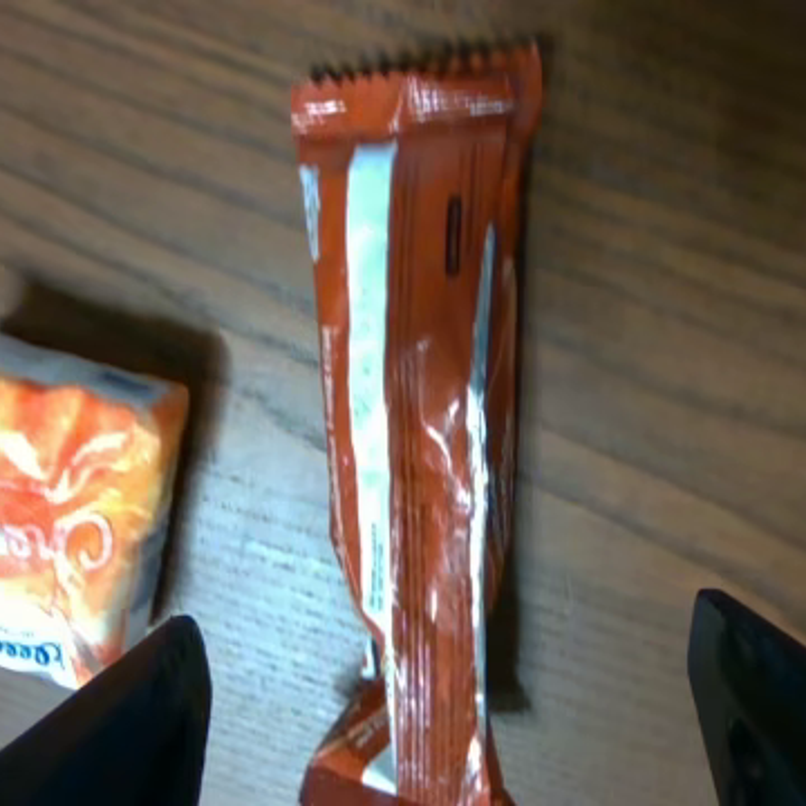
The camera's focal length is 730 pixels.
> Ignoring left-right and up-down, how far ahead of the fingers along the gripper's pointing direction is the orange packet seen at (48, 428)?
2.3 in from the fingertips.
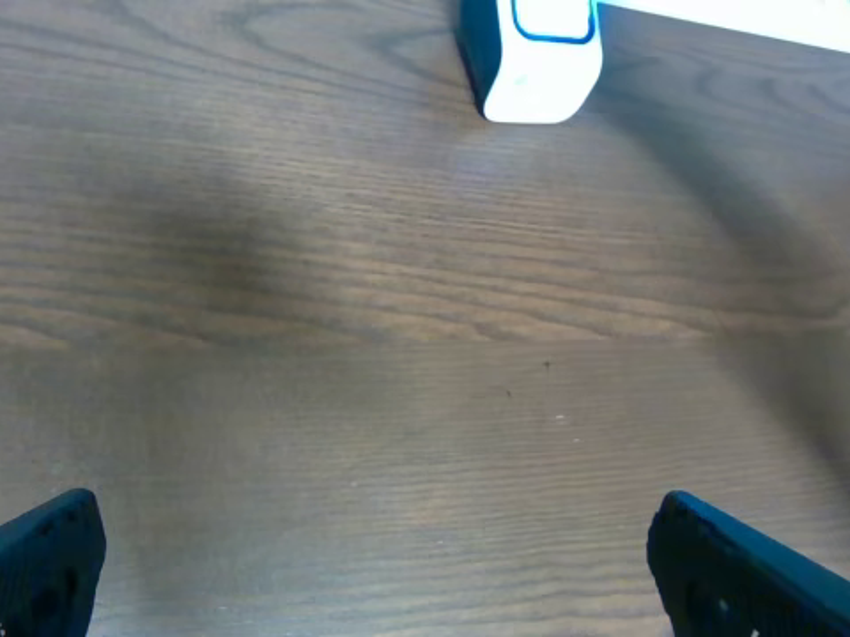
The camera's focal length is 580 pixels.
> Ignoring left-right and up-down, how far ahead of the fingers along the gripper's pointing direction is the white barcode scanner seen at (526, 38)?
14.9 in from the fingertips.
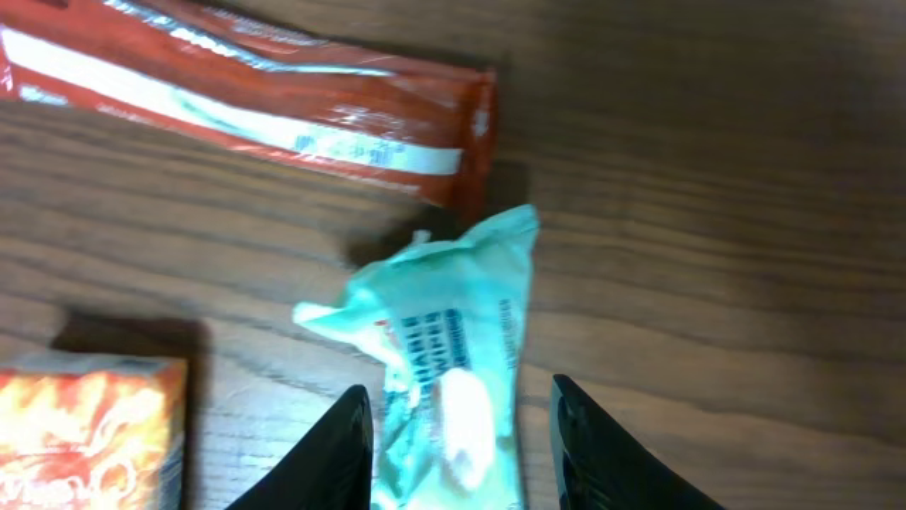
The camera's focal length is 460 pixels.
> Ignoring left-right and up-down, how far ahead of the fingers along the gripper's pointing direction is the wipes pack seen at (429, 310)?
1.6 in from the fingertips.
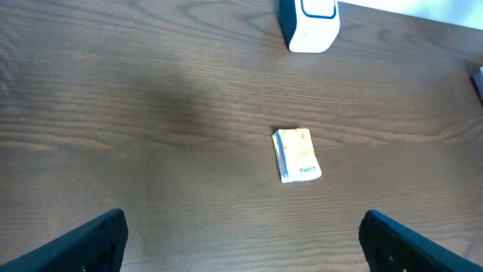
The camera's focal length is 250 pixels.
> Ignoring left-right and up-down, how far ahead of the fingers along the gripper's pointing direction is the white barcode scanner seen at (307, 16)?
15.0 in from the fingertips.
